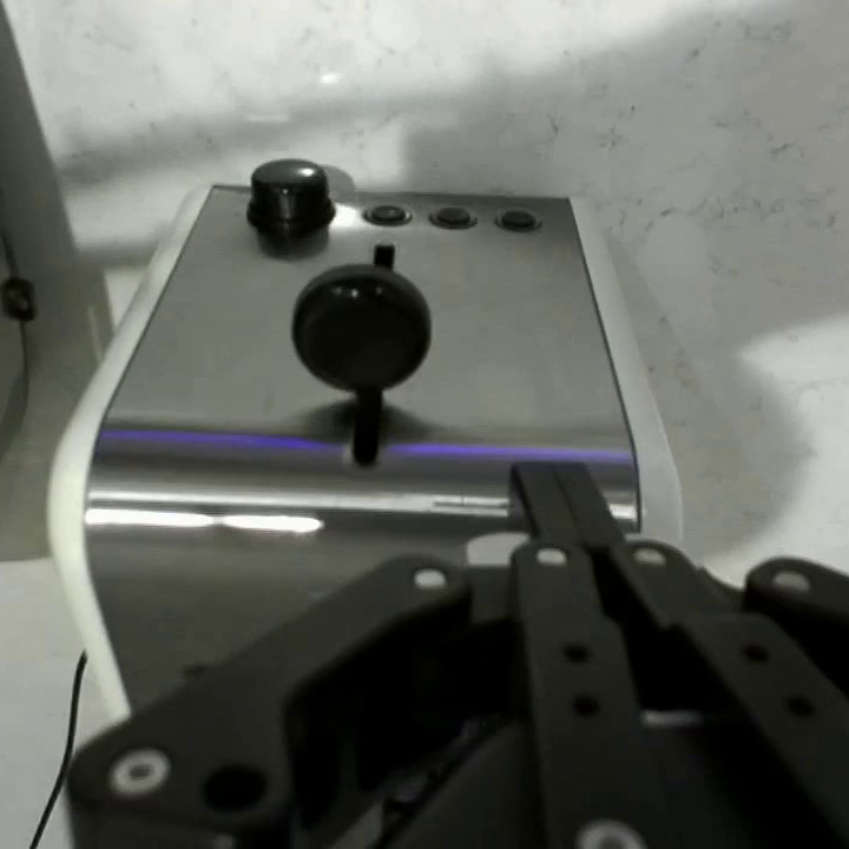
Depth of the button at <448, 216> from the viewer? 11.6 in
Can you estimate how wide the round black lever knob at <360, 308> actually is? 1.3 in
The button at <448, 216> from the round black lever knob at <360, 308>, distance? 4.3 in
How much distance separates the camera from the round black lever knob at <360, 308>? 7.7 in
